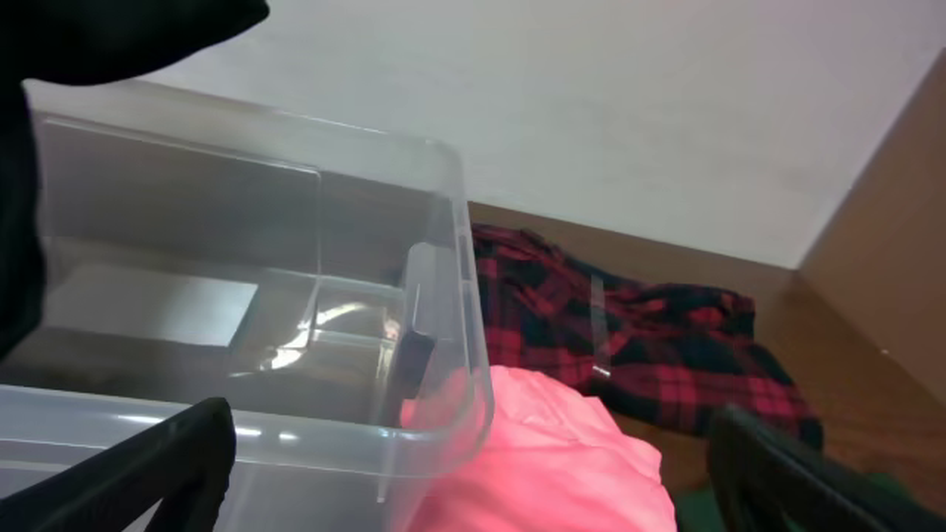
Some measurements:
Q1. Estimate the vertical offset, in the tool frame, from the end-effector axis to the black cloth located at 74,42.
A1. Move 7.3 centimetres up.

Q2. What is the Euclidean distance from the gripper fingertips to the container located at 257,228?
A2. 33.3 centimetres from the fingertips.

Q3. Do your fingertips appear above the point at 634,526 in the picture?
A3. Yes.

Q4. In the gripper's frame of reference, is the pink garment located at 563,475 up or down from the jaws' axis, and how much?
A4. The gripper should go 13.1 centimetres down.

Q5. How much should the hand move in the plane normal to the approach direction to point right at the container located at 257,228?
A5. Shift 16.8 centimetres left and 6.0 centimetres down.

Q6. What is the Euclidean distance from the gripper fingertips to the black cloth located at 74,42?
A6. 23.6 centimetres from the fingertips.

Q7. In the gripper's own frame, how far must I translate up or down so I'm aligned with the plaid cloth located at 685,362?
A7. It's 14.8 centimetres down.

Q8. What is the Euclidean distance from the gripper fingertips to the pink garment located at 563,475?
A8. 17.6 centimetres from the fingertips.

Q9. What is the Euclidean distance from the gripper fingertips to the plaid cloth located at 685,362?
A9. 31.7 centimetres from the fingertips.

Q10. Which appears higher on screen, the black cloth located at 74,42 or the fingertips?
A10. The black cloth located at 74,42 is higher in the shot.

